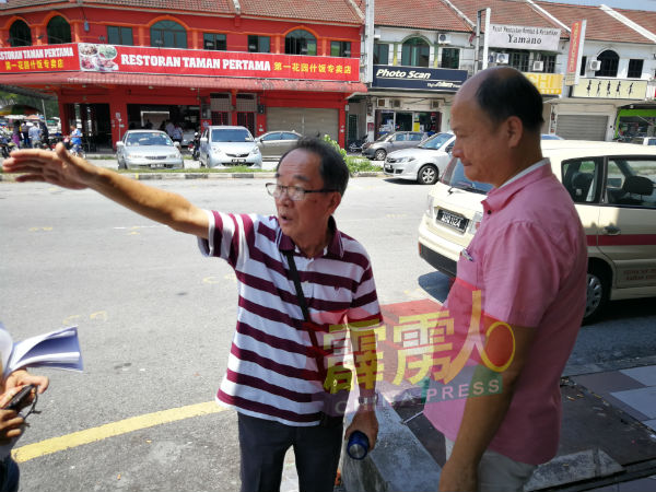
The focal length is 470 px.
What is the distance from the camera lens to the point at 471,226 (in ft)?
14.4

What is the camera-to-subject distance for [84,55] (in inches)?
789

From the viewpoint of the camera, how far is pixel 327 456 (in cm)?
171

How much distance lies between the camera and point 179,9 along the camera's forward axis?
22.2 metres

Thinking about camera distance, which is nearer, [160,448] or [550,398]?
[550,398]

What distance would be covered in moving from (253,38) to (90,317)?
74.4ft

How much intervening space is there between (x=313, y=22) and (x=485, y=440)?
84.5 feet

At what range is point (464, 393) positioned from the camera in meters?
1.40

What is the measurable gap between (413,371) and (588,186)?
292 centimetres

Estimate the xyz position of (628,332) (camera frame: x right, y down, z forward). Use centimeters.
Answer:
(279, 81, 437)

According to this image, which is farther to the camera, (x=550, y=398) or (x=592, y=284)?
(x=592, y=284)

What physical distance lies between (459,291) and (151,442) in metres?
2.11

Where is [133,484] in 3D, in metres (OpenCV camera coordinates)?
(-0.97, 1.19, 2.35)

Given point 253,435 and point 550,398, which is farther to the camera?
point 253,435

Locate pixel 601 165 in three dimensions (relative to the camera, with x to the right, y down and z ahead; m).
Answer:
(2.47, -0.73, 4.25)

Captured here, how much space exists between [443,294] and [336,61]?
802 inches

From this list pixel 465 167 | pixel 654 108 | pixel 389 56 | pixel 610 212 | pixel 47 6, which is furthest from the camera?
pixel 654 108

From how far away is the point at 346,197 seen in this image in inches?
427

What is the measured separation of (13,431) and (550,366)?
5.30 ft

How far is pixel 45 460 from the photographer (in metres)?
2.50

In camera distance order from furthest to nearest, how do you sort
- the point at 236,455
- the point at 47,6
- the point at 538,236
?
the point at 47,6
the point at 236,455
the point at 538,236

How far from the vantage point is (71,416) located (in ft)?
9.45

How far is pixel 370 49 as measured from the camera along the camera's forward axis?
2444 cm
